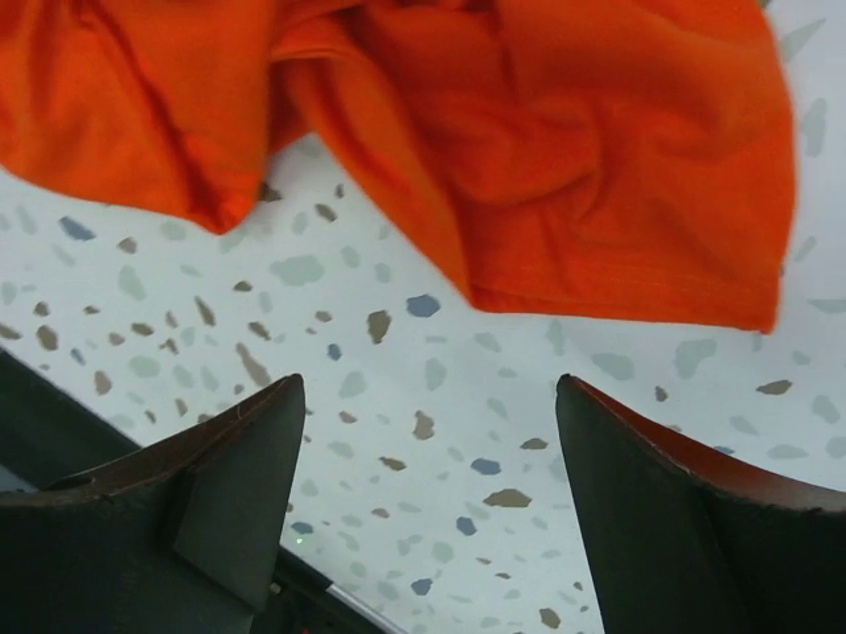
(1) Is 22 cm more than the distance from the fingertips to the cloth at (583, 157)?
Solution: Yes
